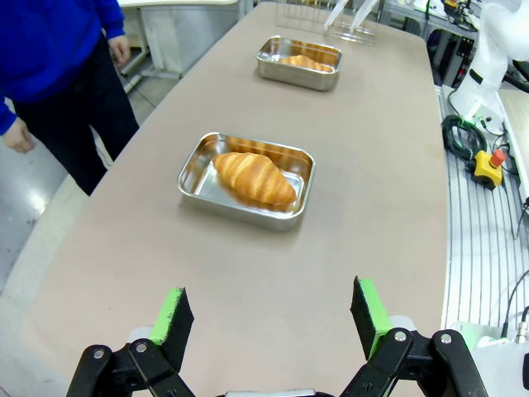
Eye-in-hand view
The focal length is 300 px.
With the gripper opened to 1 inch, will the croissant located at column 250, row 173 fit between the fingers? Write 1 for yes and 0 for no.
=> 0
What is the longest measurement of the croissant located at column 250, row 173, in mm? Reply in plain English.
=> The longest visible dimension of the croissant located at column 250, row 173 is 139 millimetres.
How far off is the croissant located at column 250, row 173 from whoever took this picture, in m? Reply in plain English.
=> The estimated depth of the croissant located at column 250, row 173 from the camera is 0.436 metres.
